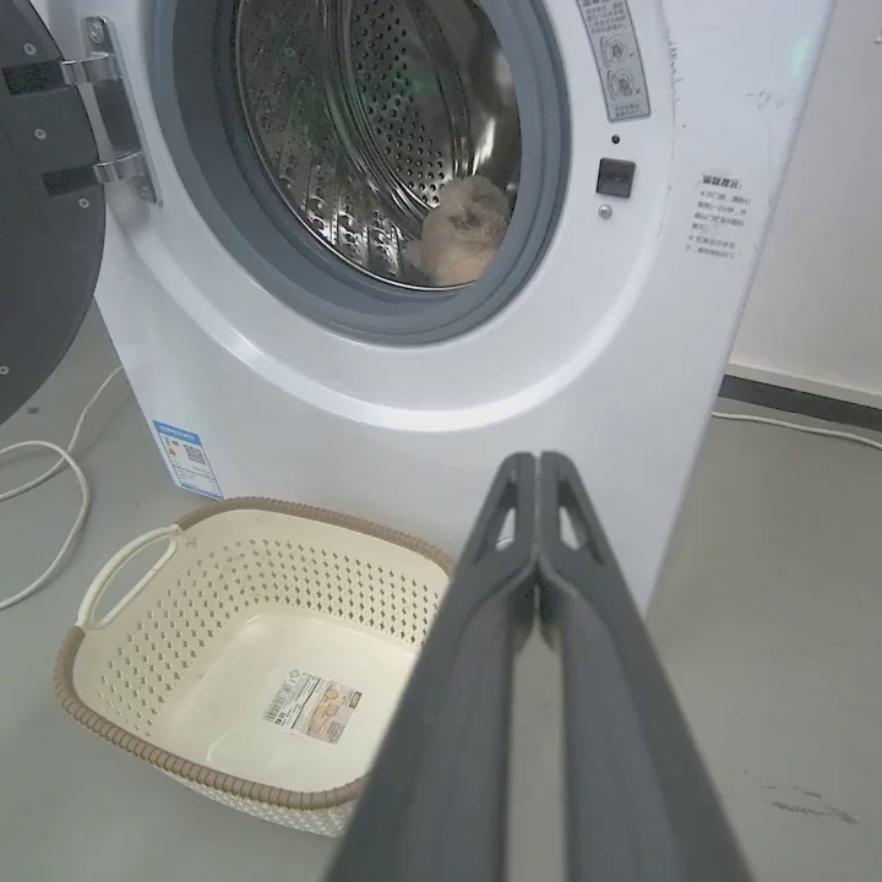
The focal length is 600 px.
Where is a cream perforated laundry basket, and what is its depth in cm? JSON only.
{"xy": [234, 675], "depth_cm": 61.1}
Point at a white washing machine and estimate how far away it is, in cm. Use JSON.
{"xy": [403, 206], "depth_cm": 85.4}
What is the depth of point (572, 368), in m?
0.464
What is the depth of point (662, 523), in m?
0.517
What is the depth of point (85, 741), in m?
0.558
